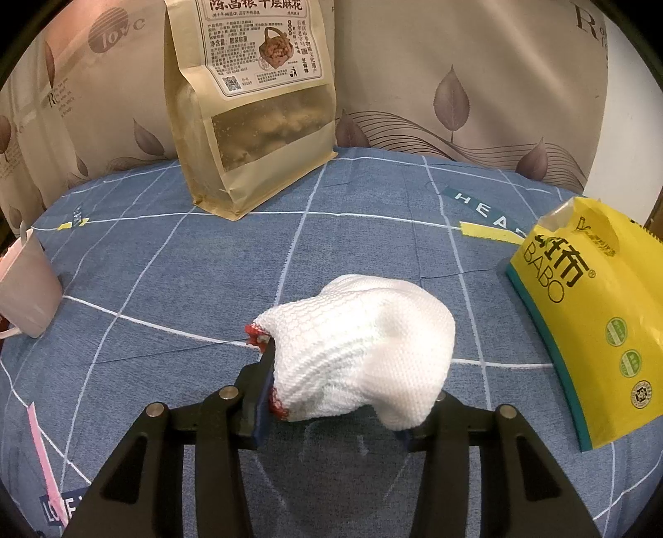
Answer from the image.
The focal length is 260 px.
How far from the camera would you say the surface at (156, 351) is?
approx. 5.0 inches

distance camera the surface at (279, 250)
approx. 7.1 inches

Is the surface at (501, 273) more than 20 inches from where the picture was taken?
no

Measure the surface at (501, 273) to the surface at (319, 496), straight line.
approx. 7.4 inches

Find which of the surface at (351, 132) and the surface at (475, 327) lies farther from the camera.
the surface at (351, 132)

